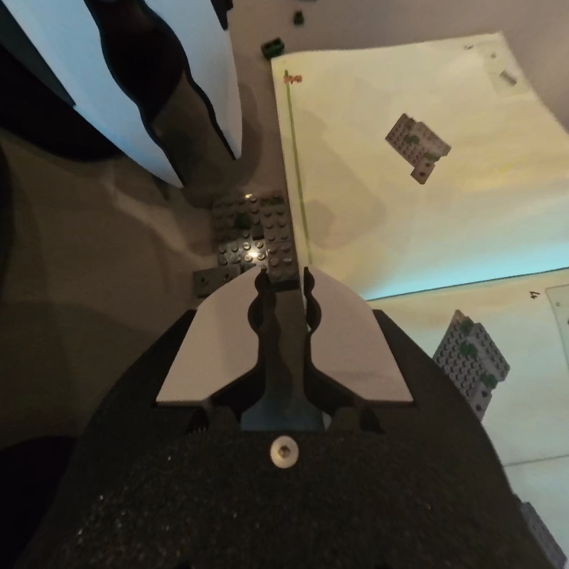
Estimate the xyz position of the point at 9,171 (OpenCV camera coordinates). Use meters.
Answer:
(-0.194, -0.080, 0.168)

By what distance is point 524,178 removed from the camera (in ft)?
0.469

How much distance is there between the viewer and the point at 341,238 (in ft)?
0.491

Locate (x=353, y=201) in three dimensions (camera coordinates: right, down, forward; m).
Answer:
(0.044, -0.053, 0.152)

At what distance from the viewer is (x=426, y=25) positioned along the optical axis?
0.619ft

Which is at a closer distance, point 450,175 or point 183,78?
point 450,175

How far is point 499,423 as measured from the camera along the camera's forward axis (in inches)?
5.26

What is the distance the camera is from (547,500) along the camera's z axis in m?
0.127

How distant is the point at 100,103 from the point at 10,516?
20.0cm

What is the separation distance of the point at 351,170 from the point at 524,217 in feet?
0.337

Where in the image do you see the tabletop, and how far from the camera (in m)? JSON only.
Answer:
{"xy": [92, 246], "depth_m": 0.158}

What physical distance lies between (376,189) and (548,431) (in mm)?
168

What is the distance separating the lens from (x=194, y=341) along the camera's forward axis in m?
0.080

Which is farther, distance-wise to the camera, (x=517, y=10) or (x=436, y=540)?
(x=517, y=10)

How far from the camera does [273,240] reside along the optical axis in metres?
0.155

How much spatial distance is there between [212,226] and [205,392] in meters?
0.121

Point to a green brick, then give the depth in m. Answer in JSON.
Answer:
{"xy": [272, 47], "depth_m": 0.179}

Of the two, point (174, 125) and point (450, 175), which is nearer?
point (450, 175)

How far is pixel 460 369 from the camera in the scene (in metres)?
0.138
